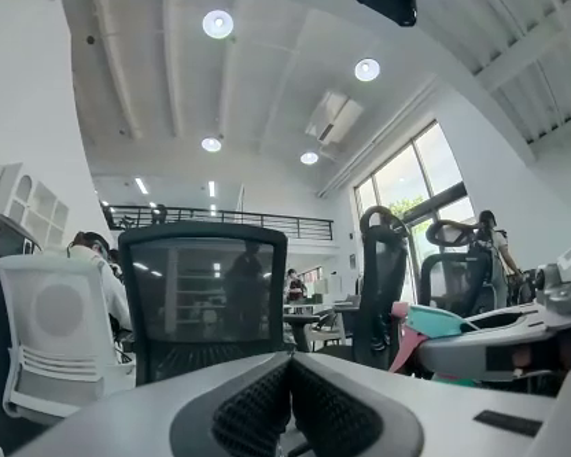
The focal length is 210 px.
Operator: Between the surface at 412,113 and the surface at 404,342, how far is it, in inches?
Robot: Approx. 202.1 inches.
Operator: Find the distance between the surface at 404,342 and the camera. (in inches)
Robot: Approx. 6.5 inches.
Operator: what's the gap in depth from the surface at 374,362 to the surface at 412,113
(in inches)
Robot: Approx. 123.5 inches.
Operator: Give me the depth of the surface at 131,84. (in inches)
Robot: Approx. 162.5 inches.
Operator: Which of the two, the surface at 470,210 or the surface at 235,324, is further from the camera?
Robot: The surface at 470,210.
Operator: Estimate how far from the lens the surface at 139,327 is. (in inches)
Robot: Approx. 19.9 inches.
